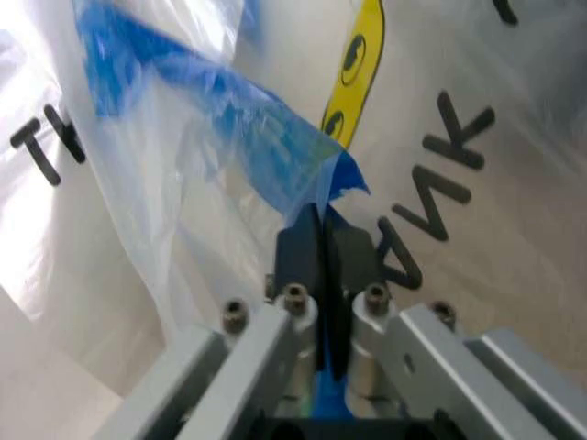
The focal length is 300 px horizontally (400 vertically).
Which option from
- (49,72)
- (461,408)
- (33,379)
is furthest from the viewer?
(33,379)

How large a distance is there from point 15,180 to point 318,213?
170 mm

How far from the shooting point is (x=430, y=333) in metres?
0.070

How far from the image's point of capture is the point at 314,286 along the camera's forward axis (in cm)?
9.4

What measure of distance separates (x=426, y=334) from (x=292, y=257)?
0.049 metres

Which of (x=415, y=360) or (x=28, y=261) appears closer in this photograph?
(x=415, y=360)

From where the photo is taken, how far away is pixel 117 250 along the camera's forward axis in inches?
7.96

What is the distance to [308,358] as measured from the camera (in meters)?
0.087

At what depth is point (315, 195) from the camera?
138mm

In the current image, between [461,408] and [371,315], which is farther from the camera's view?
[371,315]

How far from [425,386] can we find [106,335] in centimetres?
22.7

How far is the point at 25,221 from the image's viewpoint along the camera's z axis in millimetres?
171

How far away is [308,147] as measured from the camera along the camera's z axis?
14.3cm

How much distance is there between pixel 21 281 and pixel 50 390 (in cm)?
14.7

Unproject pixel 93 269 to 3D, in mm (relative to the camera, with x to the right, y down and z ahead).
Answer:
(-132, 24, 196)

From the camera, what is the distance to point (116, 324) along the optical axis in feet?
0.713

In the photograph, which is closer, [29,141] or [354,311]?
[354,311]

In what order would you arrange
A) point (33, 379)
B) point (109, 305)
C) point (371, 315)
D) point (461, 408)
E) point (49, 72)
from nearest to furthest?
point (461, 408) < point (371, 315) < point (49, 72) < point (109, 305) < point (33, 379)

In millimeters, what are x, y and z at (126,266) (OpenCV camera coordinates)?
(-116, 24, 208)

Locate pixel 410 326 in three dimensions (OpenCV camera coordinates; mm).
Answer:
(29, 19, 72)

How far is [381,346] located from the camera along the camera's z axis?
8.3 centimetres

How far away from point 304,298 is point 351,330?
0.017m
